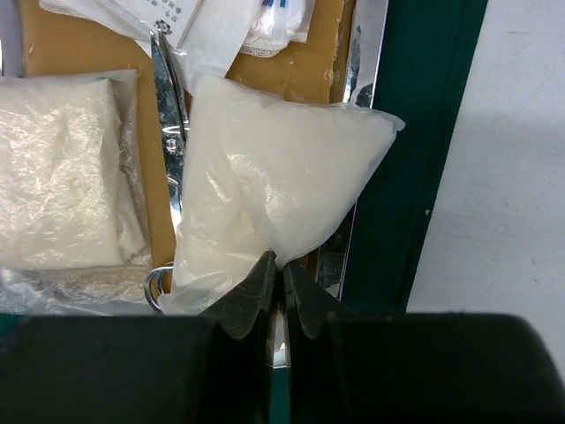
- Of the two, the point at (50,122) and the point at (321,303), which is closest to the camera?
- The point at (321,303)
- Depth to the point at (197,113), please. I need it in inches. Roughly is fine.
- 5 inches
- How far is the point at (258,141) to the point at (50,122) (inches)? Roughly is fine.
- 4 inches
